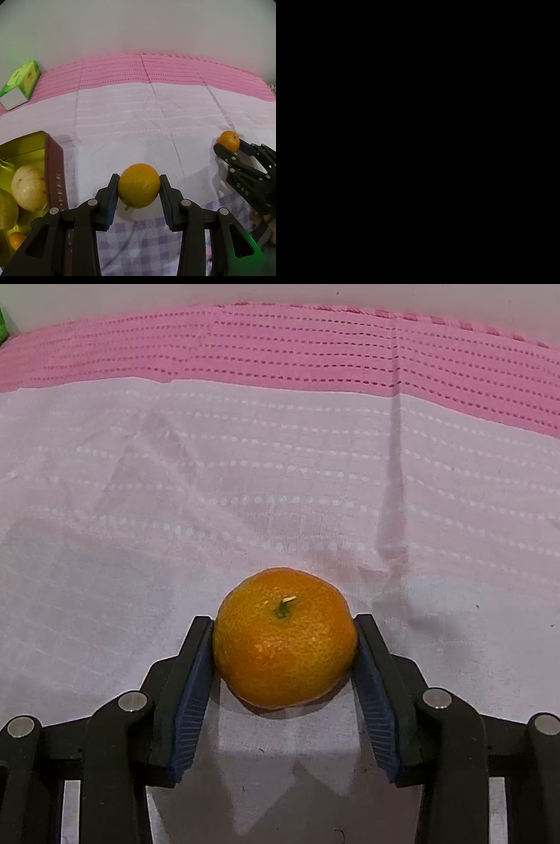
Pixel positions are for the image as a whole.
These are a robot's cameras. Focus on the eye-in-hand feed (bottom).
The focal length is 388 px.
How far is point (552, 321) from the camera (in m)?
0.251
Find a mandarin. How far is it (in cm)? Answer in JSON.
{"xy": [285, 637], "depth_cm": 9.4}
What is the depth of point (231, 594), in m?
0.109
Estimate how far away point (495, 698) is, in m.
0.100
